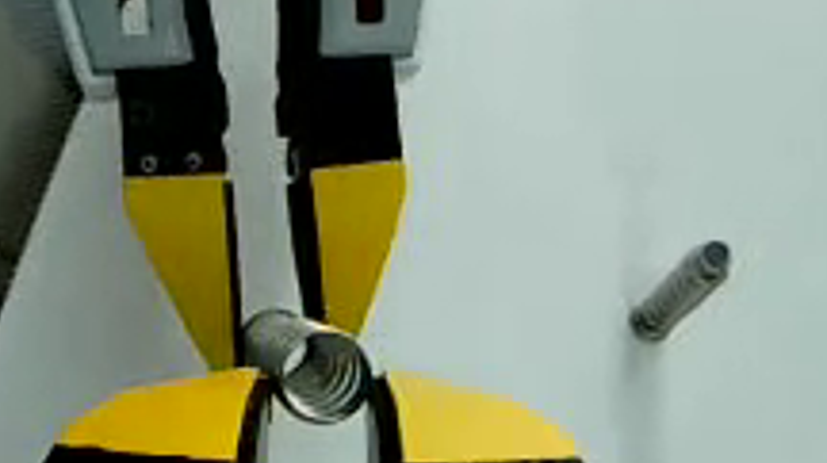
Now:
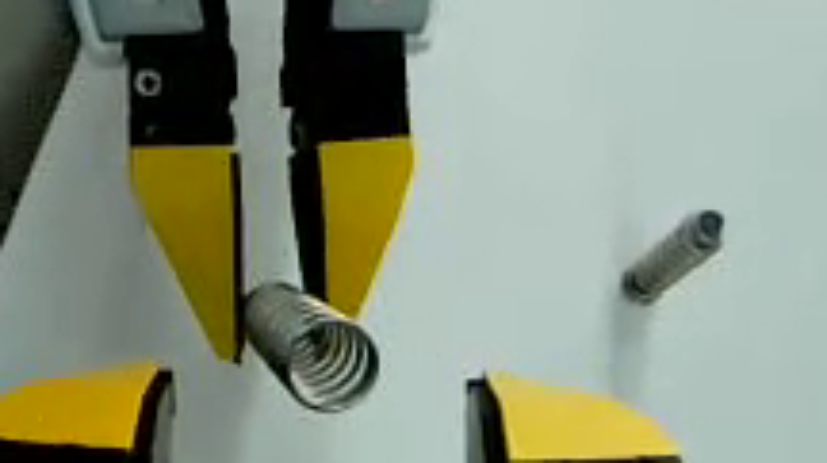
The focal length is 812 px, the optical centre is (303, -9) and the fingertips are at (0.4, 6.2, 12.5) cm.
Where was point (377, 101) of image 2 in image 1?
[368, 125]
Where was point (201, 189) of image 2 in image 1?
[195, 218]
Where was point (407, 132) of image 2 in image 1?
[399, 154]
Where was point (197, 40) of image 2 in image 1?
[187, 71]
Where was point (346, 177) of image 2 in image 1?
[340, 202]
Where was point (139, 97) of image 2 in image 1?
[132, 128]
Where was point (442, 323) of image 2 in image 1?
[444, 345]
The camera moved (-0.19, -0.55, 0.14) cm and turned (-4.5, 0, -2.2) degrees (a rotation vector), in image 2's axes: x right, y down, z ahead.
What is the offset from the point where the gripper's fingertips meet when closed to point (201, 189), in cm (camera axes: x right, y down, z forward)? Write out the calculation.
In image 1: (195, 218)
Lens distortion: too large to triangulate
Depth ~ 15.4 cm
Right of the camera ~ -2.0 cm
Down from the camera ~ 3.9 cm
From the fingertips = (right, down, depth) - fingertips = (-2.0, 3.9, 15.4) - (0.4, 6.2, 12.5) = (-2.4, -2.3, 2.9) cm
Between the fingers? no
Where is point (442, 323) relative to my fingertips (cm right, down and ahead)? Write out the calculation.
In image 1: (444, 345)
Lens distortion: too large to triangulate
Depth ~ 26.0 cm
Right of the camera ~ 4.8 cm
Down from the camera ~ 11.4 cm
From the fingertips = (right, down, depth) - fingertips = (4.8, 11.4, 26.0) - (0.4, 6.2, 12.5) = (4.4, 5.2, 13.5) cm
Between the fingers? no
